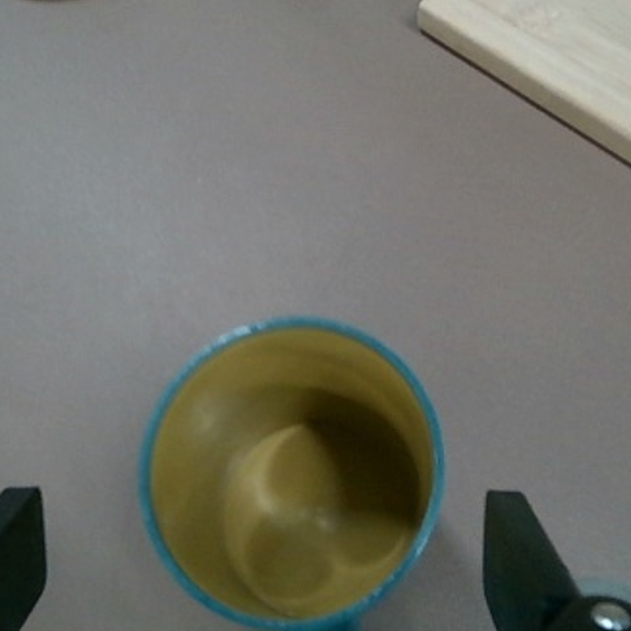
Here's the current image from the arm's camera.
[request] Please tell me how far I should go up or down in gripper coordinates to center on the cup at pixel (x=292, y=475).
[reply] 0.037 m down
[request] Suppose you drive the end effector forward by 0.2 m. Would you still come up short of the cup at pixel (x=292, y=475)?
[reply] No
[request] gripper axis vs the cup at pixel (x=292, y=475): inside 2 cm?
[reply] No
